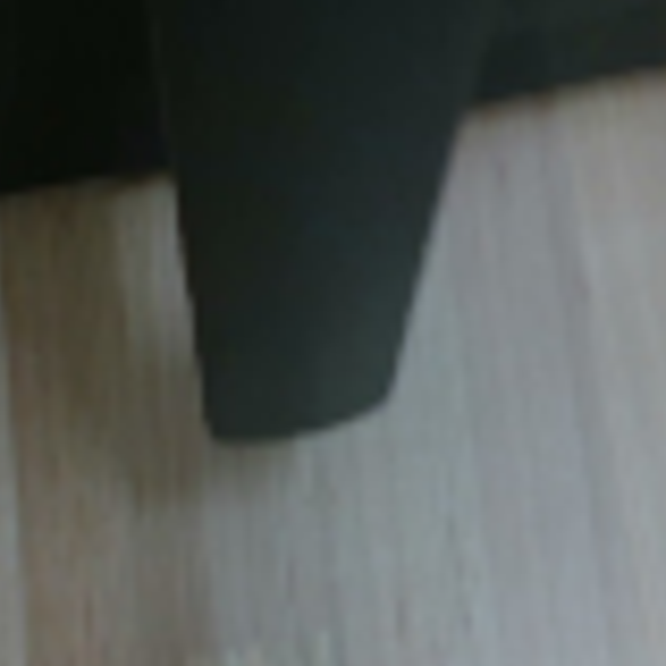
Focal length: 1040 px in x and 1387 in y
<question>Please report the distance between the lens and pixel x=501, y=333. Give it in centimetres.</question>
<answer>22.3 centimetres.</answer>
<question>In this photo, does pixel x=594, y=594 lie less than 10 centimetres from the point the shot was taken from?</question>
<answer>No.</answer>
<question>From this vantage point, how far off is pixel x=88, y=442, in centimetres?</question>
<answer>21.3 centimetres.</answer>
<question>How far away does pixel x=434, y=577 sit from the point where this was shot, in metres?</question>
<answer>0.212 metres.</answer>
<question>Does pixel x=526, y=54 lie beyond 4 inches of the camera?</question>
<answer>Yes.</answer>
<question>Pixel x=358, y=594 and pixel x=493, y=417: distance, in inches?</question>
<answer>1.6 inches.</answer>
